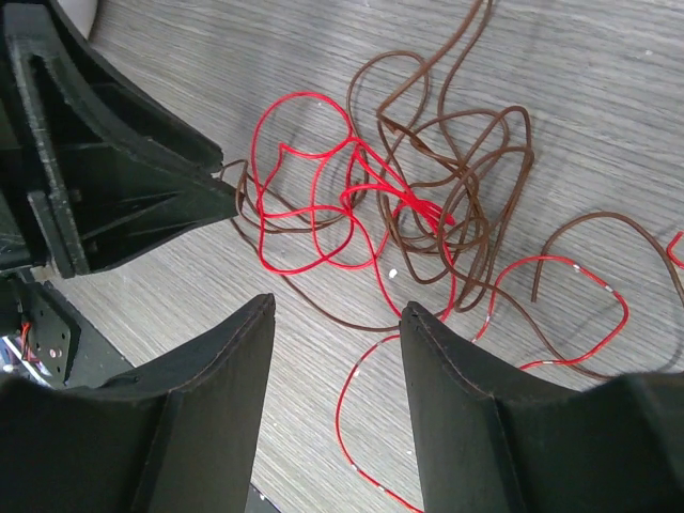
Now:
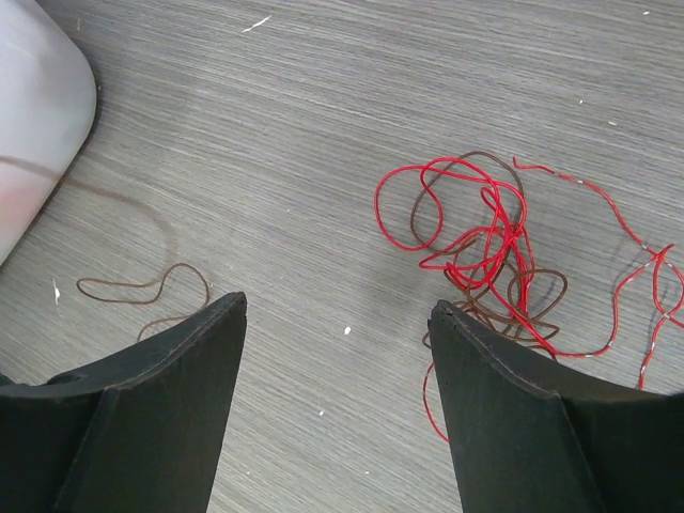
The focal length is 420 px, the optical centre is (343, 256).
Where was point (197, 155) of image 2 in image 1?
[209, 32]
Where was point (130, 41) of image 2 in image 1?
out of view
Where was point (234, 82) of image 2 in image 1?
out of view
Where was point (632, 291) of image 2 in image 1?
out of view
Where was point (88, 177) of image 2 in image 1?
hidden
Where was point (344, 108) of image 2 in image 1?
out of view
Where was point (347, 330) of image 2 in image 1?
[393, 274]
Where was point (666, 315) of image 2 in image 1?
out of view
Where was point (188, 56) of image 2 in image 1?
out of view
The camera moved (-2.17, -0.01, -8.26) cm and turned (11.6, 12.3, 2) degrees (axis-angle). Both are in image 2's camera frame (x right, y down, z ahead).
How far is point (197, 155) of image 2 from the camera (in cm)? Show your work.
In image 1: (209, 32)
Lens distortion: small
Without the rotation = (209, 32) rotated by (-11.6, -12.3, -2) degrees = (111, 123)
Disparity in x = 111 − 197 = -86 px
Pixels from centre = 111 − 343 = -232 px
Depth = (focal length × move right − pixels from centre × move ahead) / disparity = (420 × (-2.17) − (-232) × (-8.26)) / (-86) = (-911.4 − 1916.32) / (-86) = -2827.72 / (-86) = 32.9 cm
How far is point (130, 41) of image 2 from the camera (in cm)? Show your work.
In image 1: out of view, so can't triangulate
Estimated depth ≈ 35.4 cm
